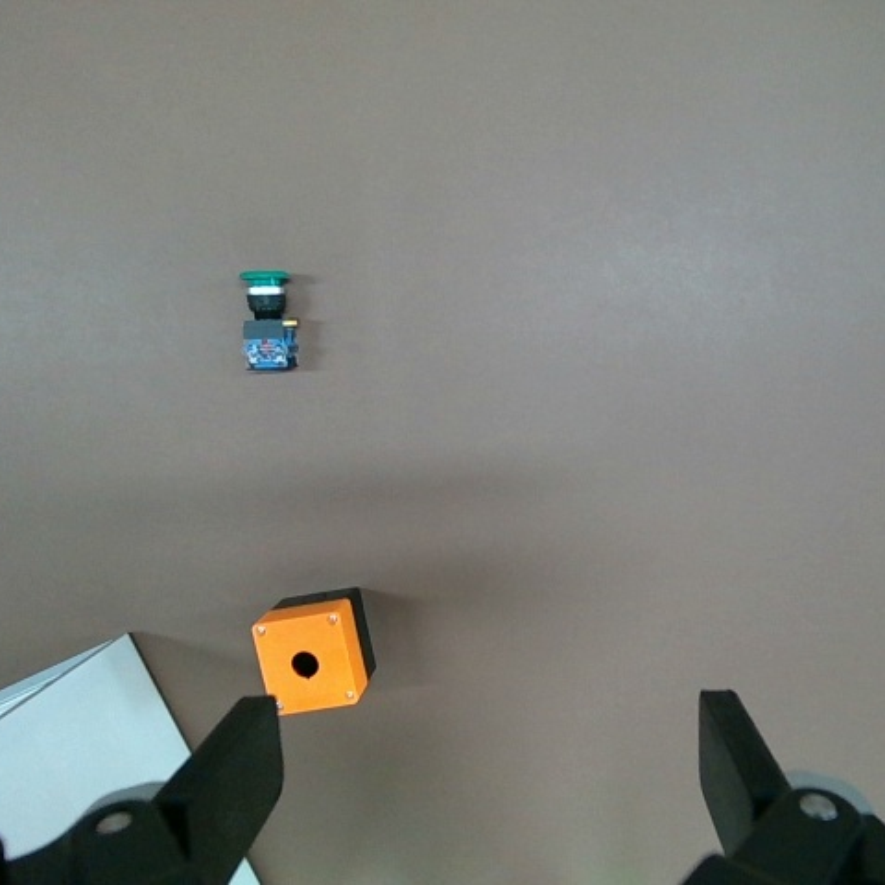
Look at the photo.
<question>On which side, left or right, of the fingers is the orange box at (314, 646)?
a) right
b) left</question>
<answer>b)</answer>
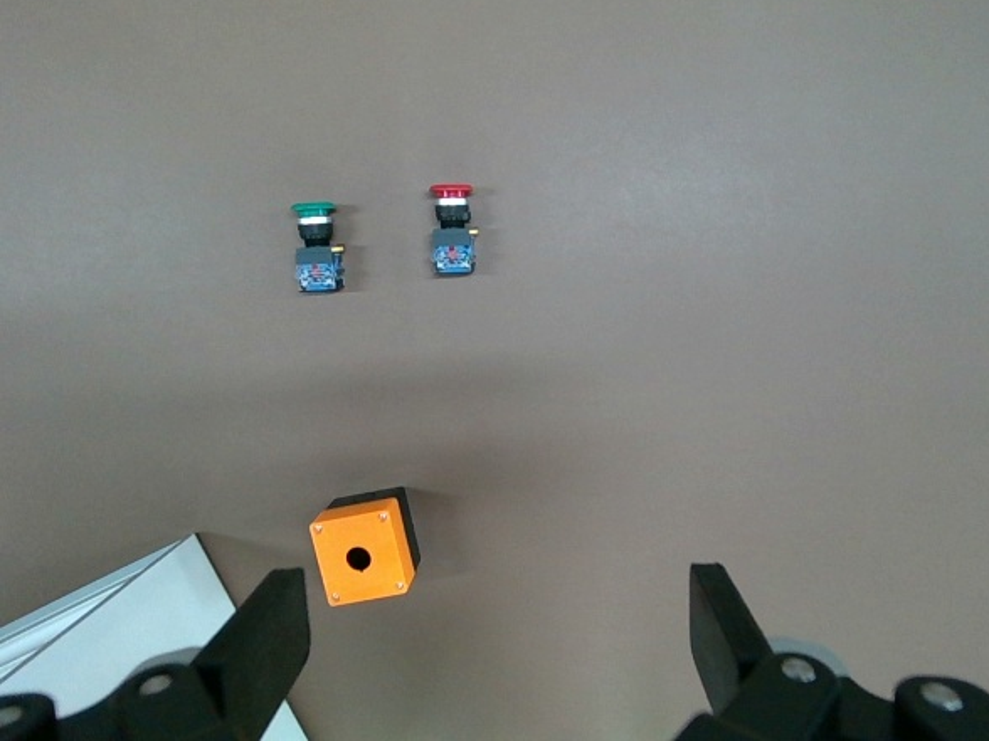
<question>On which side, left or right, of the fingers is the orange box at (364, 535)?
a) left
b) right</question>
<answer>a)</answer>
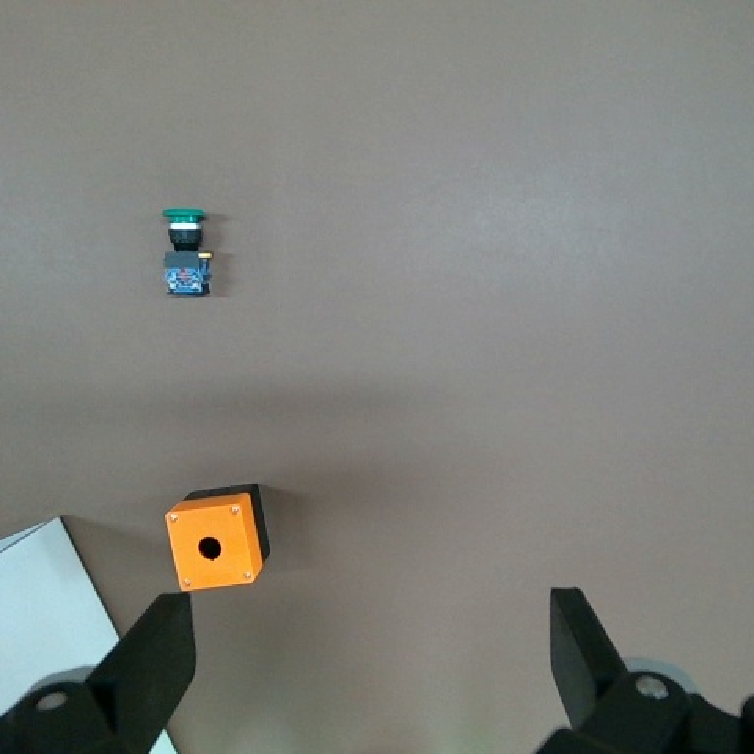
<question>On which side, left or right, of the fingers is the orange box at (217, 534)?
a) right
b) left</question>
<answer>b)</answer>
